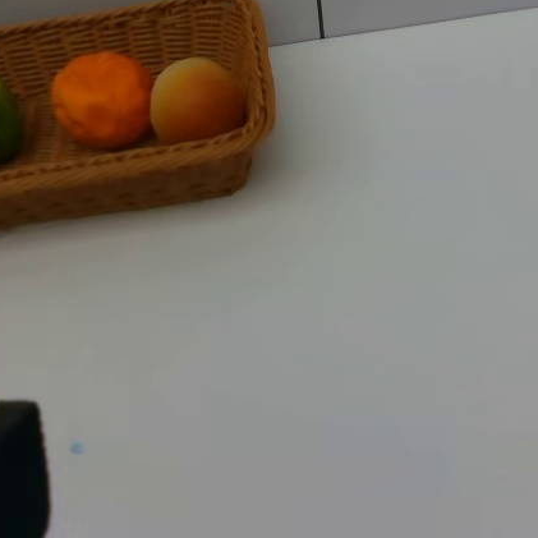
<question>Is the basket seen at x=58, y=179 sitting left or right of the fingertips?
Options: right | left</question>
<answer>left</answer>
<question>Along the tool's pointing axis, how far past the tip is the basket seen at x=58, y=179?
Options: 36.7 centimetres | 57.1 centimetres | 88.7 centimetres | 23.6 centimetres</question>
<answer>36.7 centimetres</answer>
